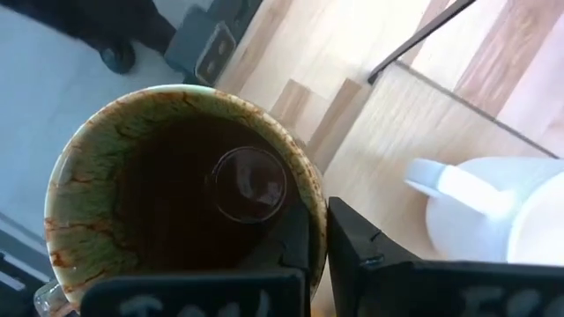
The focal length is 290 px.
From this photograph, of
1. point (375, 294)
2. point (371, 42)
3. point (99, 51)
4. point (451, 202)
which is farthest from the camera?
point (99, 51)

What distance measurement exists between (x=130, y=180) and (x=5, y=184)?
148.9 centimetres

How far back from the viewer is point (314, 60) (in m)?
0.256

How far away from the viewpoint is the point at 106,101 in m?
1.125

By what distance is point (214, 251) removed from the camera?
0.155m

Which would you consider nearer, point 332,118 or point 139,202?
point 139,202

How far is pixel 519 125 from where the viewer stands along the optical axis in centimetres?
25.8

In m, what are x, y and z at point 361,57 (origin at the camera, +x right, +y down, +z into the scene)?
(0.071, -0.091, 0.256)

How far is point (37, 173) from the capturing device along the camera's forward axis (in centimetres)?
115.4

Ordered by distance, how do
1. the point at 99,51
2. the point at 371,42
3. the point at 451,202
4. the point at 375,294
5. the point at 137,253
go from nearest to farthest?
the point at 375,294 < the point at 137,253 < the point at 451,202 < the point at 371,42 < the point at 99,51

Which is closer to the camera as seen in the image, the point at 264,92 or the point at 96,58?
the point at 264,92

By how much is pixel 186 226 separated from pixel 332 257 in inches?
3.76

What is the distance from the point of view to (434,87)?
21.2 cm

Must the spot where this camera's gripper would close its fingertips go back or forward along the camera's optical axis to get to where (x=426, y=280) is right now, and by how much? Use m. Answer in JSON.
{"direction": "back", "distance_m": 0.069}

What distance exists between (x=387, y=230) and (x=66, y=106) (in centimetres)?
134.0

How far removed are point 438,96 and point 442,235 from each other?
0.102 metres

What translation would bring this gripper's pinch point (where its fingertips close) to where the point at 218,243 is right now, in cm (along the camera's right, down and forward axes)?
(-4.7, 2.9, 5.3)

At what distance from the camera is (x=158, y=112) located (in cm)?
10.1

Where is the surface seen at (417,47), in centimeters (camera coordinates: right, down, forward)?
(12.0, -10.0, 25.4)

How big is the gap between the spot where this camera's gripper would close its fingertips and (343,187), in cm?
11.2

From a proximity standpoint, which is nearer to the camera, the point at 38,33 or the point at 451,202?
the point at 451,202

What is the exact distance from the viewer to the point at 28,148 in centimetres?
114.9

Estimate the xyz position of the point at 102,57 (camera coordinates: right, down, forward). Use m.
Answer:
(-0.685, -0.386, 1.076)

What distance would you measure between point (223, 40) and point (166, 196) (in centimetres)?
13.3

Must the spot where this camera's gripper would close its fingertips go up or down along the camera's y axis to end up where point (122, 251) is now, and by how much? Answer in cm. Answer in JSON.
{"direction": "down", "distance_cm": 2.0}

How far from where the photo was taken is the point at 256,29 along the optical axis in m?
0.256

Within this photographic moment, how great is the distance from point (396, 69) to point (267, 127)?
163 mm
